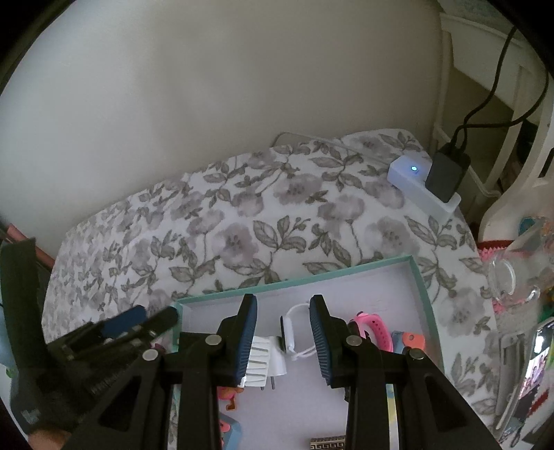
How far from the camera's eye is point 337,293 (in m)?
0.224

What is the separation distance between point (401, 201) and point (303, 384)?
26.8 centimetres

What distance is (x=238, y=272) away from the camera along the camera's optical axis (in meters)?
0.277

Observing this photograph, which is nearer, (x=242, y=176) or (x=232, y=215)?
(x=232, y=215)

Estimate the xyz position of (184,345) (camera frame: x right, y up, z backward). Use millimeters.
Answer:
(-108, -113, -202)

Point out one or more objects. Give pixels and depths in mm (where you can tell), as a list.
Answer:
- pink watch band (373, 328)
- teal-rimmed tray (398, 294): 209 mm
- bed (242, 221): 316 mm
- white looped cable (294, 332)
- white plug adapter (265, 360): 178 mm

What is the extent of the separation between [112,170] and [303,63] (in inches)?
21.00

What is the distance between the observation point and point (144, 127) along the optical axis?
13.66 inches

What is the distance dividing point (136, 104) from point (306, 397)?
1.869ft

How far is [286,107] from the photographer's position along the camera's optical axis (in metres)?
0.346

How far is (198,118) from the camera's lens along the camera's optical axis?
1.160 ft

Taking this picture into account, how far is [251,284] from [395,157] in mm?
311

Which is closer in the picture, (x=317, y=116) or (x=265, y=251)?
(x=265, y=251)

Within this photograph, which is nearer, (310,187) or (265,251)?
(265,251)

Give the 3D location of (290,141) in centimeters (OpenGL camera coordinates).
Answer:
(2.0, 20.7, -39.5)

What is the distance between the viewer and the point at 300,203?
1.005 ft

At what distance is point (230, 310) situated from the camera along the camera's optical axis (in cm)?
25.1

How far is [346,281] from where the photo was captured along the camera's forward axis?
226 mm
